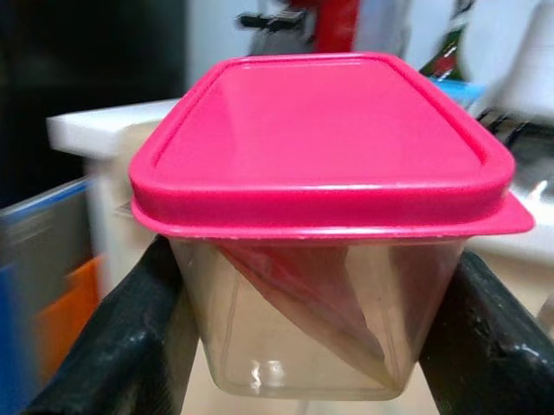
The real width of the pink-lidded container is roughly 72 mm.
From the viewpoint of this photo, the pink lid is 67 mm away.
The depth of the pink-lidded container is 54 mm.
